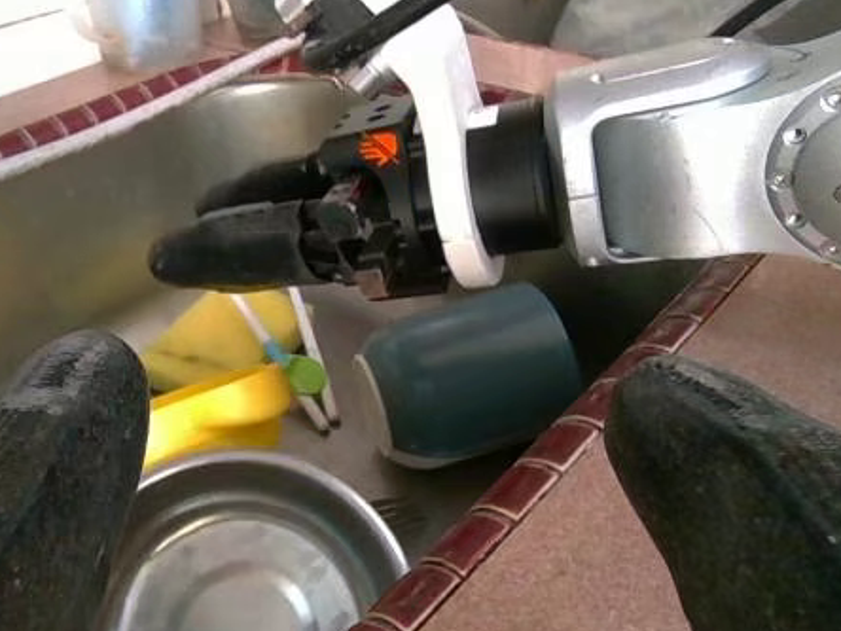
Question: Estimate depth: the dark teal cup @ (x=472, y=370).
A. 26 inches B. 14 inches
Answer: B. 14 inches

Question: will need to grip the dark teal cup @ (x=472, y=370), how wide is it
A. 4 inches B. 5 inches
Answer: A. 4 inches

